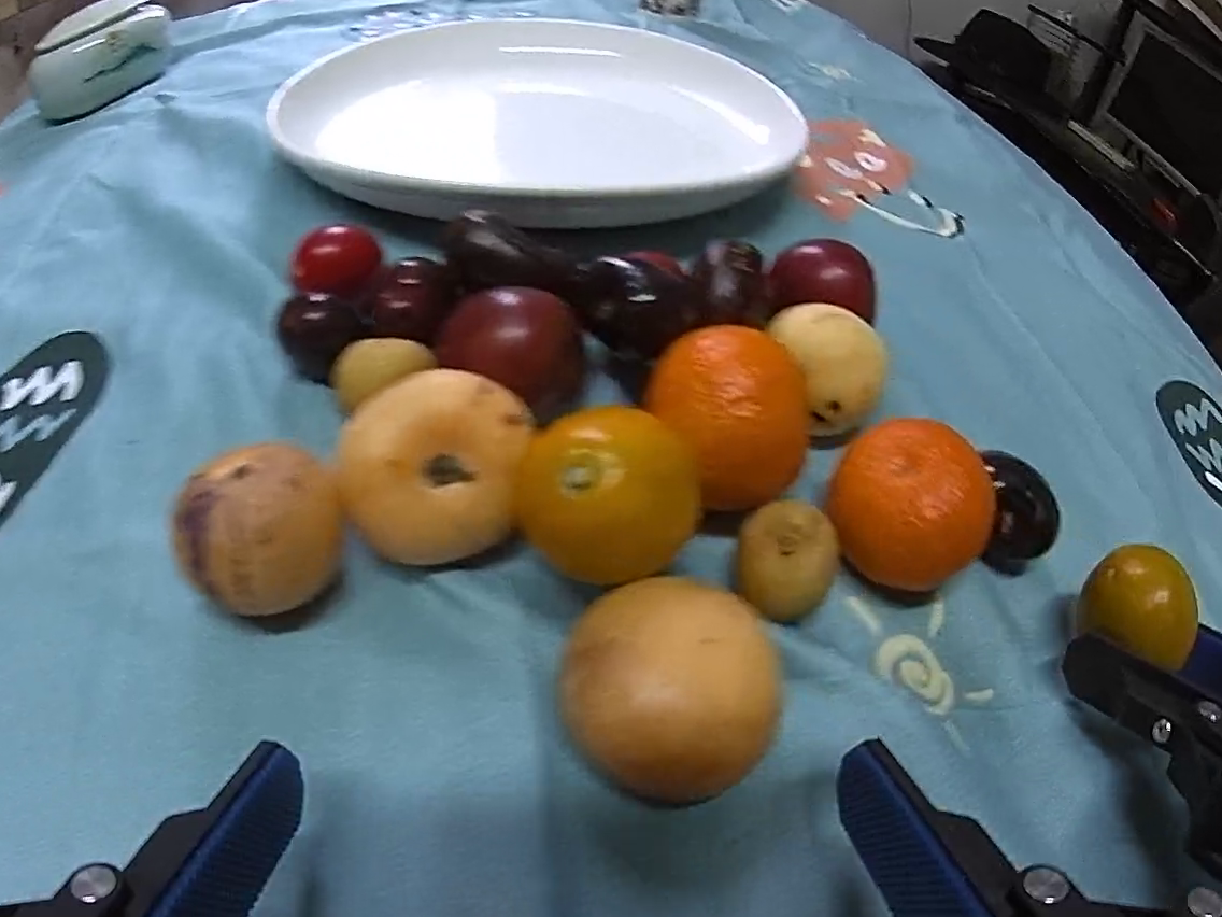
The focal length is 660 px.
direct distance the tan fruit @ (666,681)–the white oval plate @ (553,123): 29.0 centimetres
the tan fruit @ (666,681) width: 4.3 centimetres
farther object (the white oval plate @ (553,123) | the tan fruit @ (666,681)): the white oval plate
